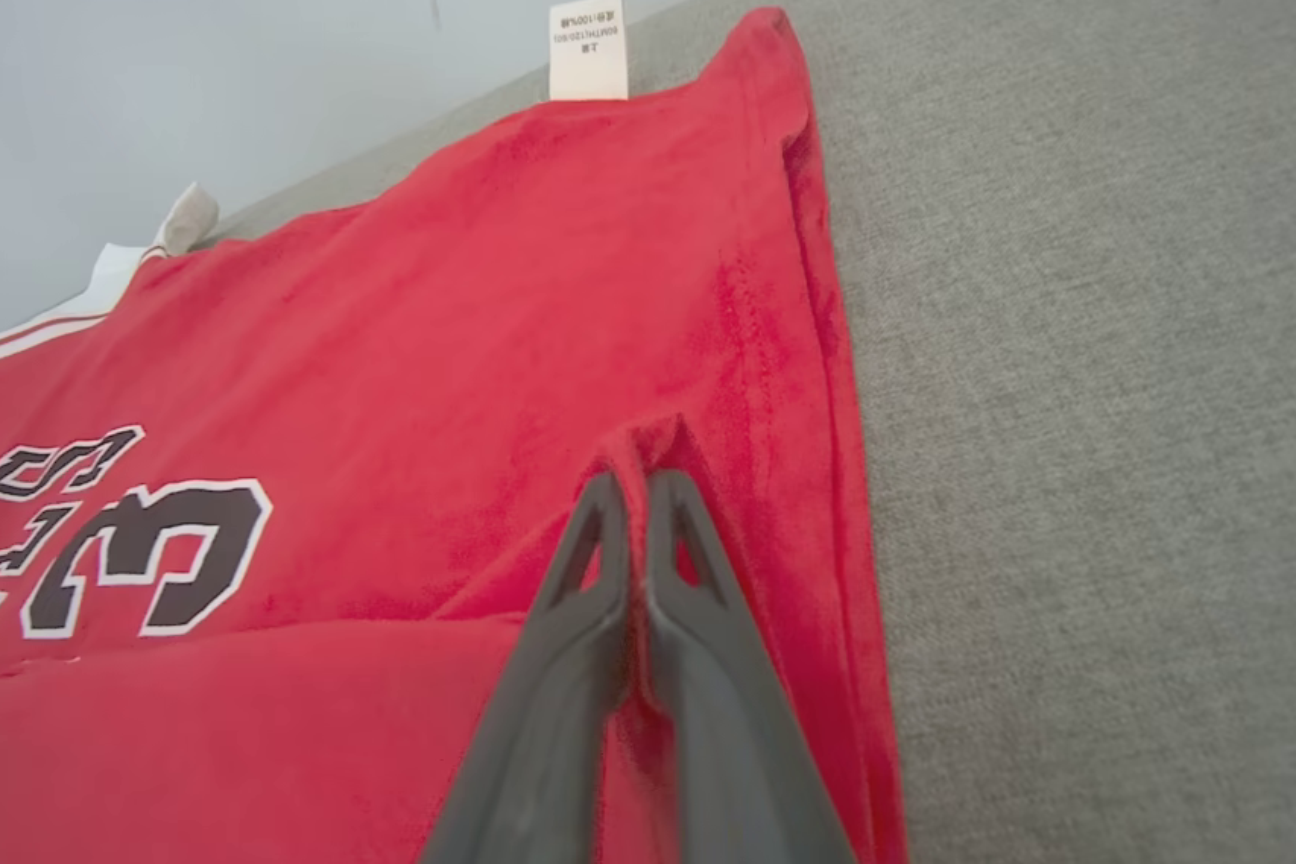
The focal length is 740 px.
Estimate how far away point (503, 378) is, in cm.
18.5
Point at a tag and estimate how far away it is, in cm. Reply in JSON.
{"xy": [585, 25], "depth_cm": 24.1}
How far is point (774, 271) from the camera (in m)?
0.166
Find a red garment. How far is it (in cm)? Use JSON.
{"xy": [195, 529], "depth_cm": 19.8}
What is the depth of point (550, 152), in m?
0.236
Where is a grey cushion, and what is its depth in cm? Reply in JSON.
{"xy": [1228, 100], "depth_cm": 15.4}
